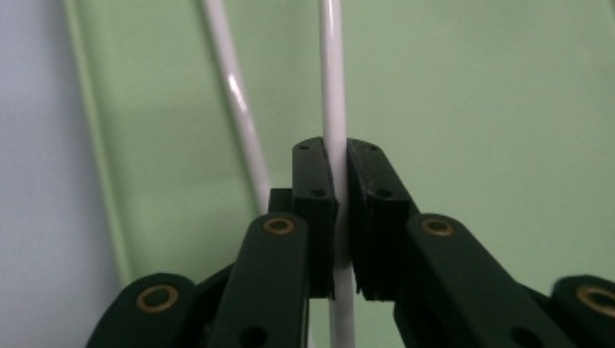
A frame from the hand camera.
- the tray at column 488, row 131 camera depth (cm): 20
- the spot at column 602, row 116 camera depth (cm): 26
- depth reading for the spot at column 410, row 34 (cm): 19
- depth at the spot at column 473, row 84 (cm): 20
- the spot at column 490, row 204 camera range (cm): 19
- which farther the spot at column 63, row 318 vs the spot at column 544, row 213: spot at column 544, row 213
